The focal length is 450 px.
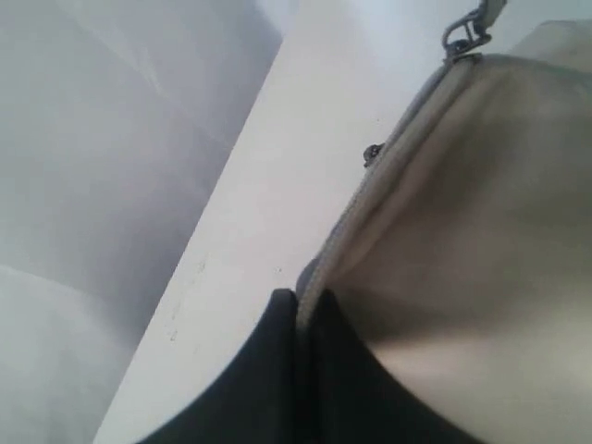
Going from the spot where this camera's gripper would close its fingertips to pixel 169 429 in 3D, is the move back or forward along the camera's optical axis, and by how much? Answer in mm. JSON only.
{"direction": "back", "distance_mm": 57}

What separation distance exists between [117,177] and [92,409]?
0.241 metres

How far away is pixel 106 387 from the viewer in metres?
0.485

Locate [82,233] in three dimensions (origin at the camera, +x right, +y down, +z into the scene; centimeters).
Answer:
(-20.4, 3.1, 44.2)

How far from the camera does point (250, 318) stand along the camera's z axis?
40.9cm

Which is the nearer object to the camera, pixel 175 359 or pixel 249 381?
pixel 249 381

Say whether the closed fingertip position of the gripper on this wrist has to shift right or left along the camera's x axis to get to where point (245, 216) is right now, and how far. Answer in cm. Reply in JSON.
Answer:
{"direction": "left", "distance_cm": 5.4}

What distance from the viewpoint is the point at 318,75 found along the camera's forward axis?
0.544 metres

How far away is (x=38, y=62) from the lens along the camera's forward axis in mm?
390

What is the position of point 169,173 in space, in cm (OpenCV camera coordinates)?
(-14.1, -3.2, 51.7)

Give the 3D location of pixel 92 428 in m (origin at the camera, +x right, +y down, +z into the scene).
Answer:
(-0.210, 0.236, 0.477)

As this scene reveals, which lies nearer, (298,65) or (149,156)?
(149,156)

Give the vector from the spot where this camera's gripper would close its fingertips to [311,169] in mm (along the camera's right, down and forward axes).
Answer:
(16, -64, 345)

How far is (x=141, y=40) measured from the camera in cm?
47.0

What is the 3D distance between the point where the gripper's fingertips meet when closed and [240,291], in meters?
0.322

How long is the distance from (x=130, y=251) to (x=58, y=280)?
7.7 centimetres

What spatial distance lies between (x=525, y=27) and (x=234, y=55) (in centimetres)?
32.9

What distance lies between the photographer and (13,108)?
380 millimetres

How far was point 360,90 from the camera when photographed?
486 mm

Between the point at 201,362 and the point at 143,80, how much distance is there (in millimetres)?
287

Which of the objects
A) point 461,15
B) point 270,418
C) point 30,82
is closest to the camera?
point 270,418

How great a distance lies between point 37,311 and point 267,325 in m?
0.401

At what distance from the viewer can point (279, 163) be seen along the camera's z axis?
498mm

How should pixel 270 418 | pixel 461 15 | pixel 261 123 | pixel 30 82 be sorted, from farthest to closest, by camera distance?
pixel 261 123
pixel 461 15
pixel 30 82
pixel 270 418

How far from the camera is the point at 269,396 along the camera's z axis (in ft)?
0.234

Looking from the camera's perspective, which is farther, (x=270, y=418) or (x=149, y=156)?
(x=149, y=156)

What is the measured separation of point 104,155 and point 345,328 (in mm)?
413
